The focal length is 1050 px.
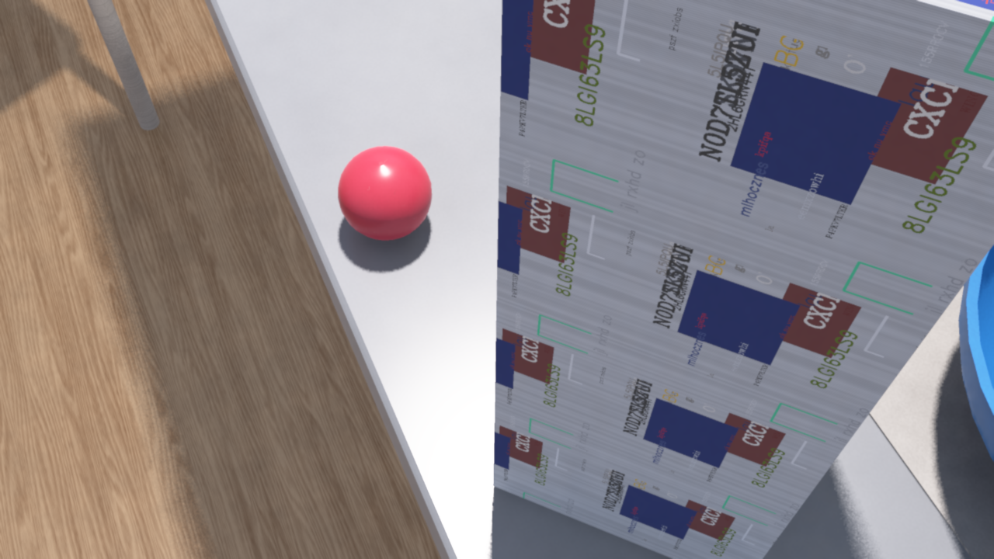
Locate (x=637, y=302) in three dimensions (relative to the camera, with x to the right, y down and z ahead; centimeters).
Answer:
(2.6, 0.4, 19.8)

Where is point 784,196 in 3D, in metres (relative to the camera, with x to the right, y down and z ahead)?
(0.043, -0.012, 0.158)

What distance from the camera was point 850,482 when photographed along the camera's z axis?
0.312 m

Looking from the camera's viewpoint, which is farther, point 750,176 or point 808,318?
point 808,318

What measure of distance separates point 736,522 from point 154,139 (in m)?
1.381

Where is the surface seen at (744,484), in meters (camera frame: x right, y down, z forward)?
(0.057, 0.047, 0.242)

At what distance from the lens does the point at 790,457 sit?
8.76 inches

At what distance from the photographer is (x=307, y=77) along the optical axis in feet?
1.295

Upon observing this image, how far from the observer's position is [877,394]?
0.625ft

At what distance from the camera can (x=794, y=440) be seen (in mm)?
216

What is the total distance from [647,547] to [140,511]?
1034 mm

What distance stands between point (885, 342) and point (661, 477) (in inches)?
3.62

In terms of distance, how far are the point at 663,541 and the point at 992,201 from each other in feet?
0.560

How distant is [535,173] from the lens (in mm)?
178

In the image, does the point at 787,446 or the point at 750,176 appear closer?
the point at 750,176

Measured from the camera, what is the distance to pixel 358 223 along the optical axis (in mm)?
338

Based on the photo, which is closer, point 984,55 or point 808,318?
point 984,55

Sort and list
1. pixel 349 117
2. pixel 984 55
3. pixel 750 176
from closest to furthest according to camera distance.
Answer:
pixel 984 55, pixel 750 176, pixel 349 117

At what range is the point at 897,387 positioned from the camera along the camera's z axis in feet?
1.074

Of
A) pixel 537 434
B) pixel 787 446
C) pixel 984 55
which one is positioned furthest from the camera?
pixel 537 434

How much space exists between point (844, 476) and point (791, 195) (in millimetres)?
181

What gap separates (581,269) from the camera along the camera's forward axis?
0.197 m
